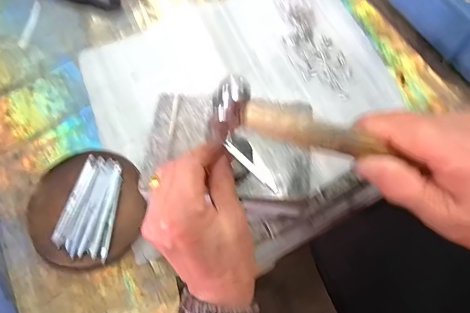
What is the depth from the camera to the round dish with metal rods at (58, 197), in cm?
36.6
